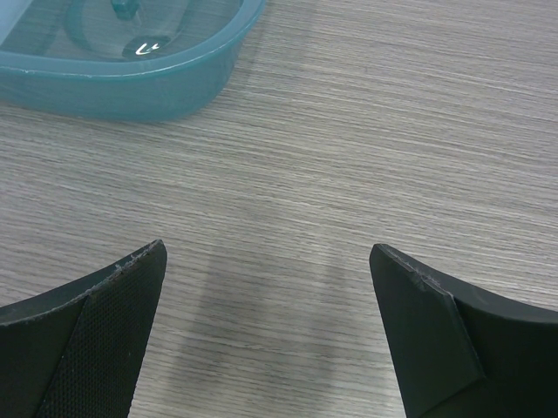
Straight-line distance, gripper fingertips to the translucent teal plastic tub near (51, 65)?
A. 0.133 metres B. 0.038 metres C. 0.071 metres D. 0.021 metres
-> A
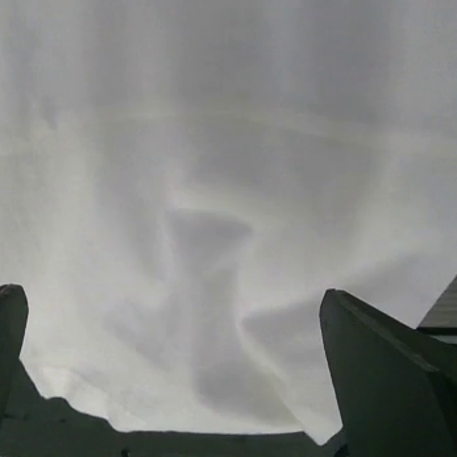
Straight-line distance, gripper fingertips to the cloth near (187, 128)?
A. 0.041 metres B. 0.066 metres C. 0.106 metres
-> B
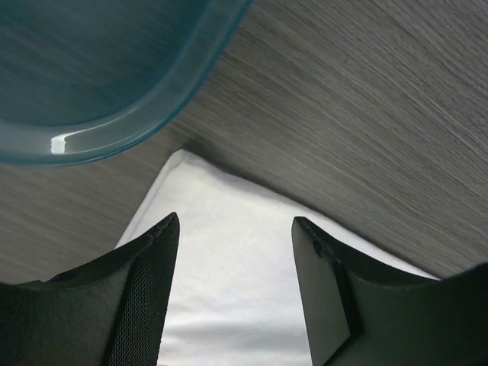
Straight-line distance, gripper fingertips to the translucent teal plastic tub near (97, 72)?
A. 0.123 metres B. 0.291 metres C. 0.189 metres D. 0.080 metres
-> A
